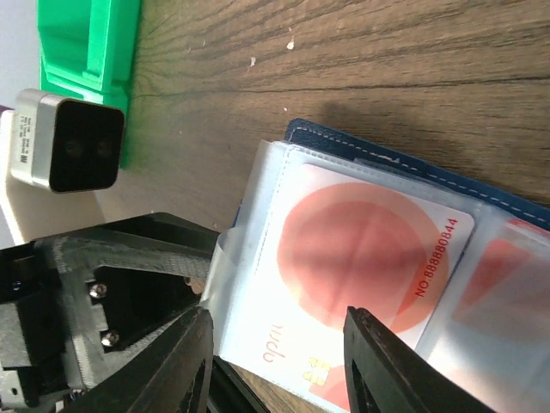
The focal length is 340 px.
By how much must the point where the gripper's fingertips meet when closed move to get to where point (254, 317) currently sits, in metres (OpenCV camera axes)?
(-0.008, 0.004, 0.021)

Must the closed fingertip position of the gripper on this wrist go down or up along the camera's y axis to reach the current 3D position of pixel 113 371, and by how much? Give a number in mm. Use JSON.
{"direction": "down", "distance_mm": 34}

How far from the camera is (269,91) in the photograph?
17.8 centimetres

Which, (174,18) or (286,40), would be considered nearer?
(286,40)

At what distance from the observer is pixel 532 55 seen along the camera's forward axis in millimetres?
87

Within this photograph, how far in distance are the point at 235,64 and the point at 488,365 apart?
190 millimetres

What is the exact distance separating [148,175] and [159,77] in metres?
0.100

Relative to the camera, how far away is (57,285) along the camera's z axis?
137mm

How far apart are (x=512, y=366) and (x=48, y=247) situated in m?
0.165

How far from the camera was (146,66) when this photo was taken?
13.35 inches

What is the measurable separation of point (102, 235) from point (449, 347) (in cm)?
13.5

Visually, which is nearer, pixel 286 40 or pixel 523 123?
pixel 523 123

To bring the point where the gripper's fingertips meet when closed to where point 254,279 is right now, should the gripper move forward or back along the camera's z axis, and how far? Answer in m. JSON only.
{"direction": "forward", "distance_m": 0.018}

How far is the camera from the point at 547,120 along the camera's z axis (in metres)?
0.085

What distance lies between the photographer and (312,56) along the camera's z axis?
0.151 meters

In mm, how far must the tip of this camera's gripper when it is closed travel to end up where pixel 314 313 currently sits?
17

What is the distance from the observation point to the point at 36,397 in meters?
0.133

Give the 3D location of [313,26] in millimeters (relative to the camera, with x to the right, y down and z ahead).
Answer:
(18, -81, 150)

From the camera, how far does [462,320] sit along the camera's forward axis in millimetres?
95

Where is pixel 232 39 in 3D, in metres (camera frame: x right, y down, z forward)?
(-0.025, -0.103, 0.206)

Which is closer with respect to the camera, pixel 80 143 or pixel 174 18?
pixel 80 143

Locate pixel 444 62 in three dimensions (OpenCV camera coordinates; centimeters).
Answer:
(5.4, -4.6, 10.5)

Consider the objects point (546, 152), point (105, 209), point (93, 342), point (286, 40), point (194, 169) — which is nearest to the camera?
point (546, 152)

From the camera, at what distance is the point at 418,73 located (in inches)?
4.40

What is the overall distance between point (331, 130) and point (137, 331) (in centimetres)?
12.4

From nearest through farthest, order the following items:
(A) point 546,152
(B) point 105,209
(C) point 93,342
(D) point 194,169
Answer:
(A) point 546,152 < (C) point 93,342 < (D) point 194,169 < (B) point 105,209

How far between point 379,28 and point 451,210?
2.91 inches
